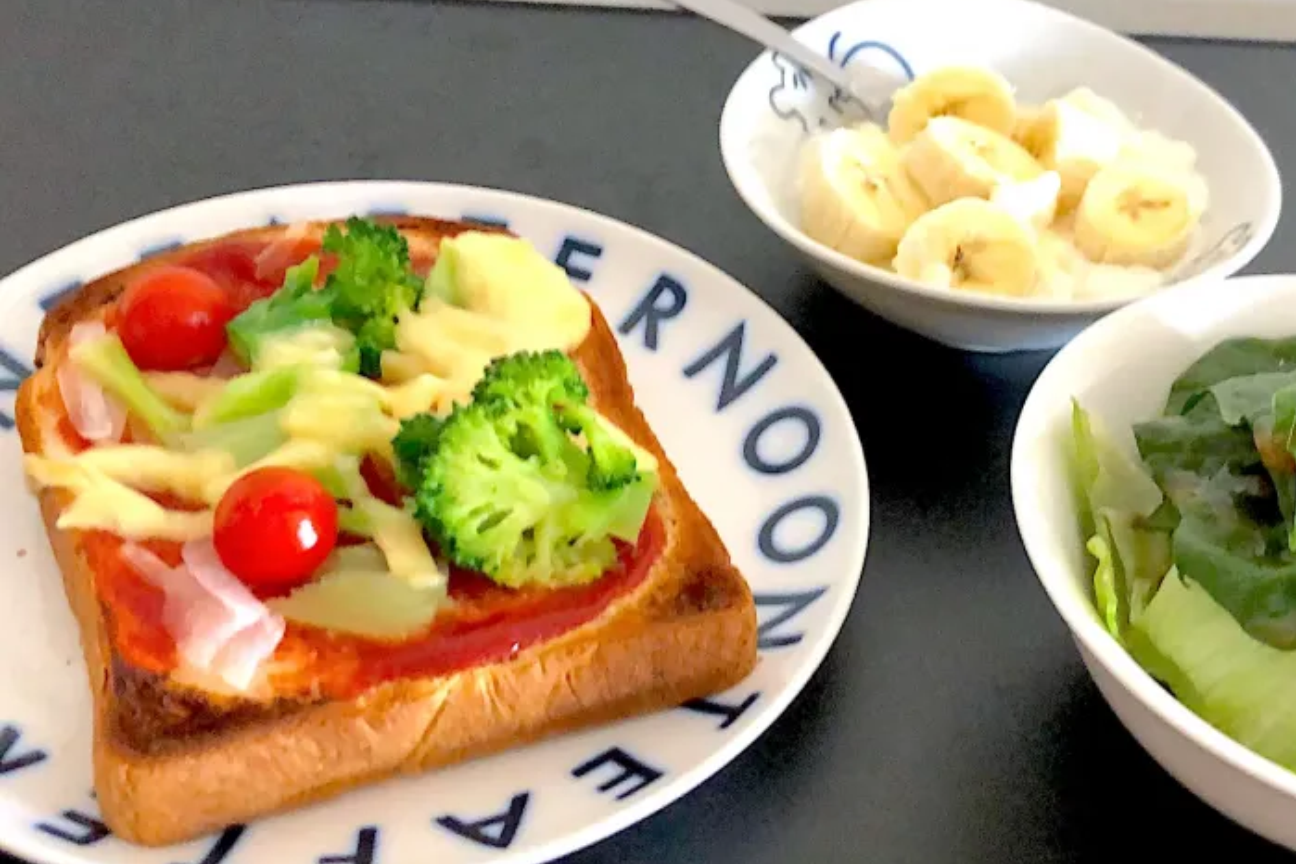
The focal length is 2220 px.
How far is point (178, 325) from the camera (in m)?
0.44
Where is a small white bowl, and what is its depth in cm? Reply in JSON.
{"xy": [1035, 78], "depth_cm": 56.6}
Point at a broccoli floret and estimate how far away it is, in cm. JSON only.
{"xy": [527, 477], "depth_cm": 40.6}
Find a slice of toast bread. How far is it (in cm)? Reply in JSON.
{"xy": [401, 718], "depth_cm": 38.9}
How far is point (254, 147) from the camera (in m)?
0.54
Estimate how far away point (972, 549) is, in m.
0.46
